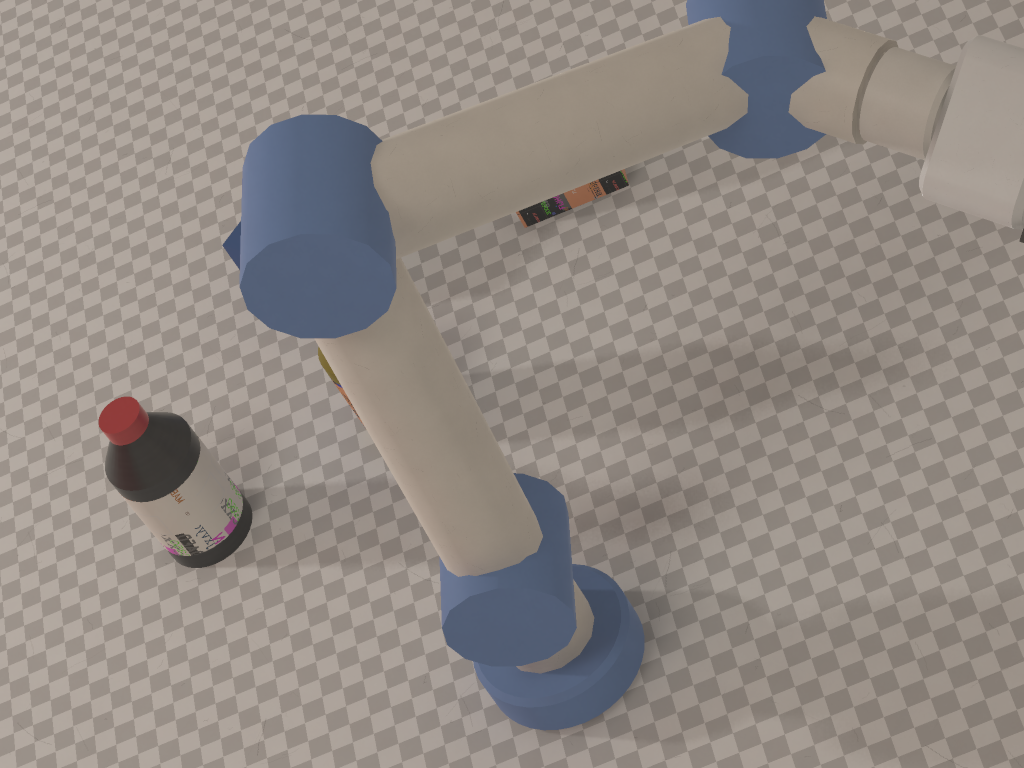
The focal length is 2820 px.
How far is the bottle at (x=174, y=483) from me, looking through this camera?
185 centimeters
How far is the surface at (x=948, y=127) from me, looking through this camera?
150 centimeters
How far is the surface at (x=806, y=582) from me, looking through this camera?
171 centimeters
